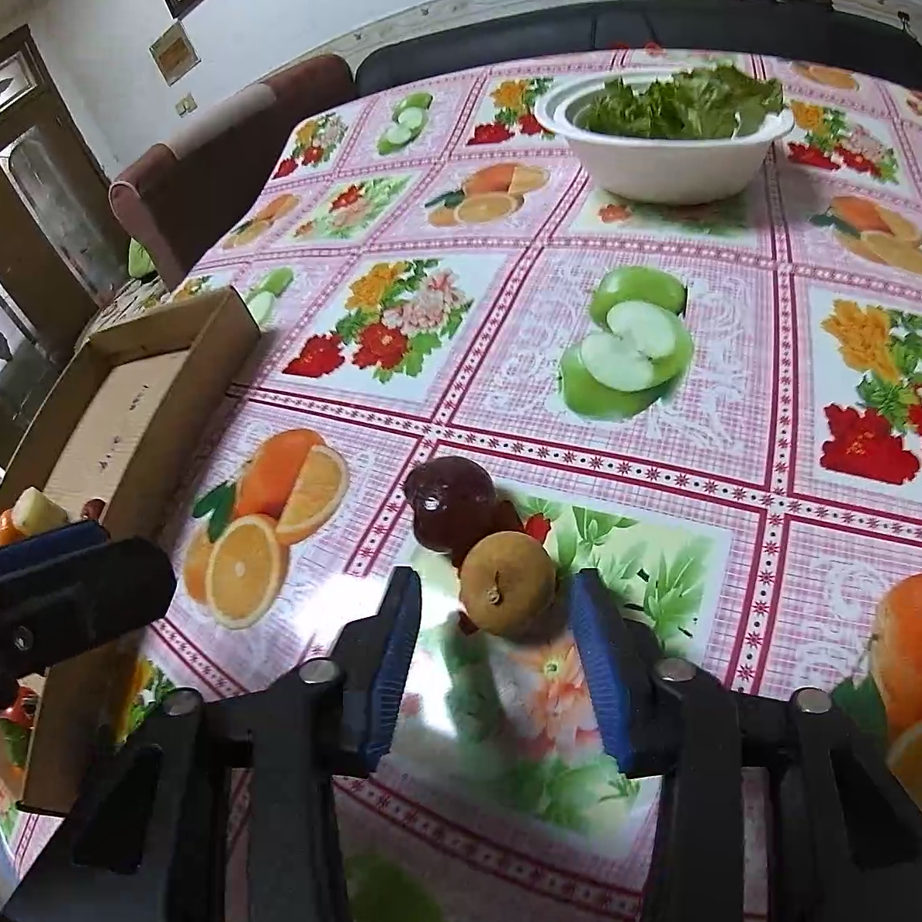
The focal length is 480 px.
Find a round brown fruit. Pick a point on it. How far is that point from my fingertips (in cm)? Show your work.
Where the fingertips would meet: at (497, 589), depth: about 12.9 cm
Round brown fruit: at (508, 569), depth: about 11.7 cm
Ahead = object depth - fingertip depth = 11.7 - 12.9 = -1.2 cm
Right of the fingertips: about 0.3 cm
Down from the fingertips: about -0.9 cm
Total distance = sqrt(ahead^2 + right^2 + down^2) = sqrt((-1.2)^2 + 0.3^2 + (-0.9)^2) = 1.5 cm
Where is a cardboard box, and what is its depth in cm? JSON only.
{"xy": [116, 432], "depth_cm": 24.5}
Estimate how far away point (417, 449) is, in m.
0.176
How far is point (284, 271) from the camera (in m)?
0.299
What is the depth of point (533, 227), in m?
0.241
